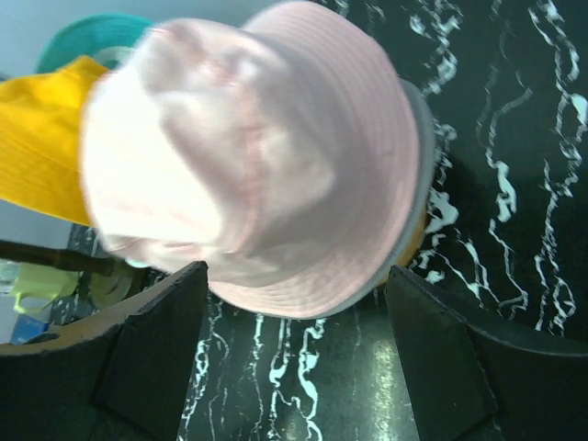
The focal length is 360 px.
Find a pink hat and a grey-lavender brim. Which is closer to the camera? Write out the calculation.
Pink hat: at (247, 156), depth ≈ 17.5 cm
Grey-lavender brim: at (425, 156), depth ≈ 25.8 cm
Comparison: 17.5 < 25.8
Answer: pink hat
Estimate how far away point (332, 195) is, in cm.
19.8
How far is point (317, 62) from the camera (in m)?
0.222
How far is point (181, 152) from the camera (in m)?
0.167
